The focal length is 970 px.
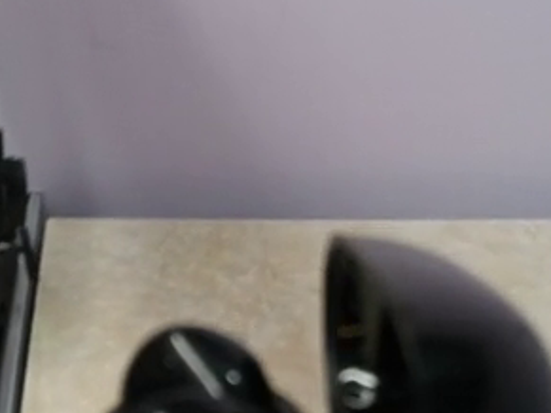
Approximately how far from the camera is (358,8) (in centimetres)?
80.5

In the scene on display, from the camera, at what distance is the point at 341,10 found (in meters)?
0.80

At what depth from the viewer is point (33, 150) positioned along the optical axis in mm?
812

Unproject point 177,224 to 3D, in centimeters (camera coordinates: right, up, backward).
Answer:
(-8.1, -1.5, -79.7)

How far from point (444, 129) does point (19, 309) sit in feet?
1.37

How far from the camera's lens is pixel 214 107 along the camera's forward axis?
82.5cm

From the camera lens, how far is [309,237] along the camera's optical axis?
794 millimetres

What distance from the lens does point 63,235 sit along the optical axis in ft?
2.50

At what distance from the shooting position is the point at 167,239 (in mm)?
773

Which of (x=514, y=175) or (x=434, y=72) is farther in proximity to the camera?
(x=514, y=175)

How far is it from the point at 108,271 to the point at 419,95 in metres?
0.32

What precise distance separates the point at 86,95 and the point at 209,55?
4.32 inches

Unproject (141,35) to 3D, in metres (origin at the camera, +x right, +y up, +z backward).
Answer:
(-0.111, 0.142, -0.786)

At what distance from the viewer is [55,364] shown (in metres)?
0.60

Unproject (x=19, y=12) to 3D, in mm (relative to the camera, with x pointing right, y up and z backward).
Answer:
(-209, 158, -761)

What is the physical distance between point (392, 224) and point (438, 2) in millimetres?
194

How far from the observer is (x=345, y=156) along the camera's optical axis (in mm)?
865

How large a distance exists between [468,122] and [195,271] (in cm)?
30.2

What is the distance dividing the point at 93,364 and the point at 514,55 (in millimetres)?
470
